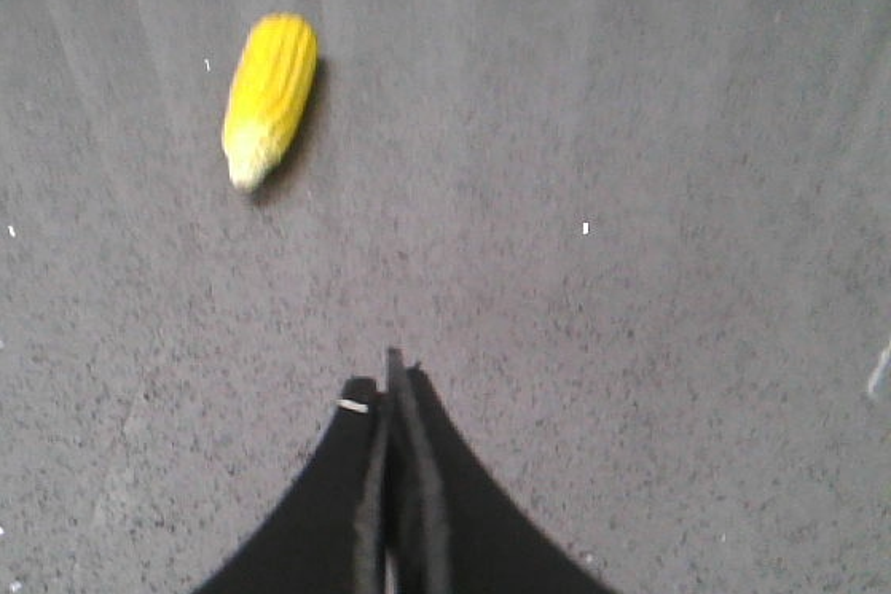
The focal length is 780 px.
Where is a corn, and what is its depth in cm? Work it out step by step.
Location: (273, 80)
Edge pixels: (231, 91), (301, 112)
Size in pixels = sqrt((301 - 231)^2 + (112 - 91)^2) = 73 px
Actual size ≈ 4.6 cm
Distance = focal length * actual size / size in pixels = 780 * 4.6 / 73 = 49.2 cm
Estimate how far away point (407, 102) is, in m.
0.557
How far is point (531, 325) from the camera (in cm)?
39.4
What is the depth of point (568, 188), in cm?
47.6
